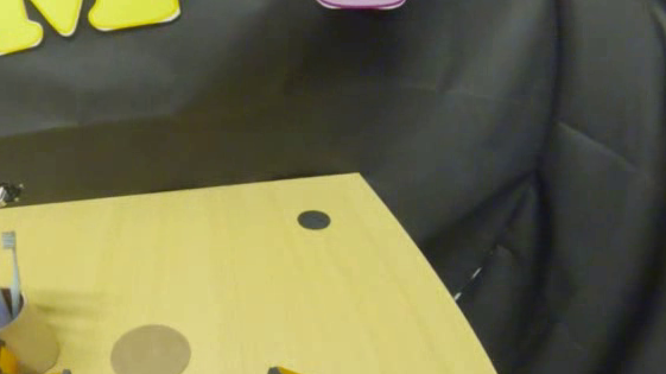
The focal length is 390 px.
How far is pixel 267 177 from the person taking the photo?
697 mm

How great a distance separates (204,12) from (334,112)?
0.938 ft

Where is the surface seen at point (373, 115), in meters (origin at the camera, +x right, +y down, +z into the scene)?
(0.080, -0.142, 0.680)

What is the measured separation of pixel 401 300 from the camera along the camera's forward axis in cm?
46.8

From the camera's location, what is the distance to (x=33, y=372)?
26.6cm

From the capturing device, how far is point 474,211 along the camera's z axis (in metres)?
0.81

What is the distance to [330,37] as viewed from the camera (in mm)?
588

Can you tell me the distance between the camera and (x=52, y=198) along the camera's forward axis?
57.2cm

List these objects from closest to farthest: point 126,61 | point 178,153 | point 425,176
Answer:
point 126,61 < point 178,153 < point 425,176

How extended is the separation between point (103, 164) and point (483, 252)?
87.2 centimetres

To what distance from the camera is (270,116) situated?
2.091 ft

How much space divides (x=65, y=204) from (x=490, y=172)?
0.87 m

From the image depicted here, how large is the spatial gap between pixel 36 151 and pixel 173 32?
0.35m

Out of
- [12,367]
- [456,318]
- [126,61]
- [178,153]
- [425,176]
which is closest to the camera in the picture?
[12,367]

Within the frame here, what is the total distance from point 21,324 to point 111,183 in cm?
40.9

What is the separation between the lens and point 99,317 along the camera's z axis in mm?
369

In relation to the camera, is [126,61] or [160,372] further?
[126,61]

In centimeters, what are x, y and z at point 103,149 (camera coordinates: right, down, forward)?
(-39.2, -8.2, 57.1)

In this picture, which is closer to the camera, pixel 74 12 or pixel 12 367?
pixel 12 367

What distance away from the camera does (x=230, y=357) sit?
14.13 inches

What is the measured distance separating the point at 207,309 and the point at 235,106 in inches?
14.80

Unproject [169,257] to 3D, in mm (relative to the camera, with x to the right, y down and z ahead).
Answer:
(-228, 114, 492)
